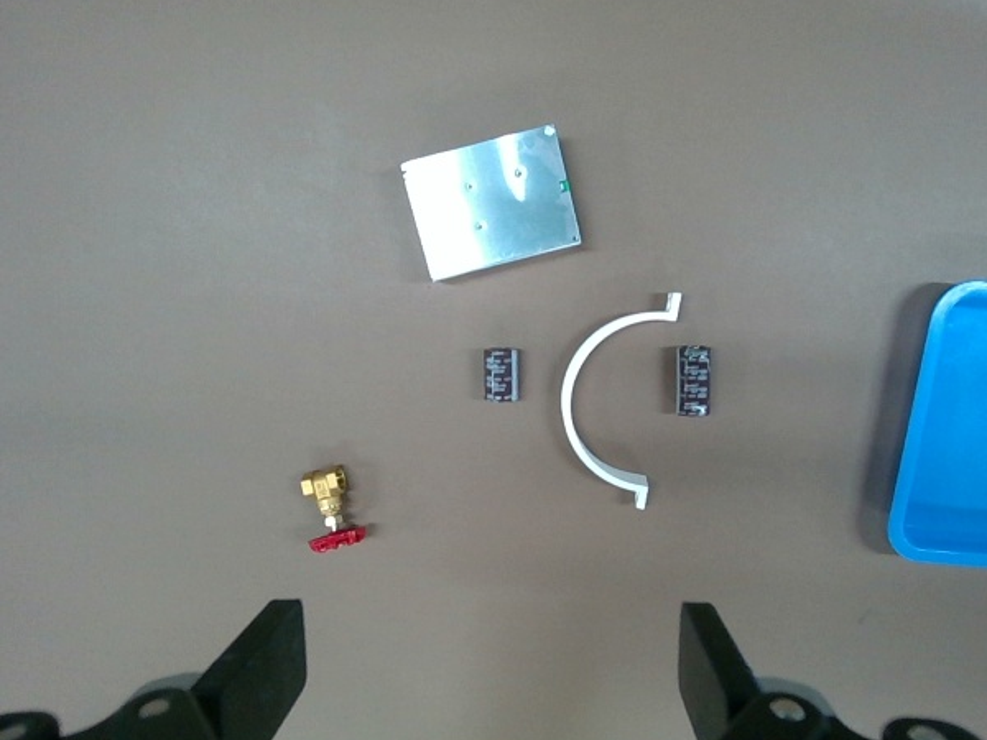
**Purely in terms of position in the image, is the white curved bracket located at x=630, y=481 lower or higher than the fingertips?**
Higher.

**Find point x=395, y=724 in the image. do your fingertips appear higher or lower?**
Higher.

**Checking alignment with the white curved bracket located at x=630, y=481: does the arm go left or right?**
Right.

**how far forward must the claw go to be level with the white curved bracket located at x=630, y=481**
42.1 cm.

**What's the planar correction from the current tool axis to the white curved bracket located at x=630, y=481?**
10.1 cm to the right and 5.2 cm down.

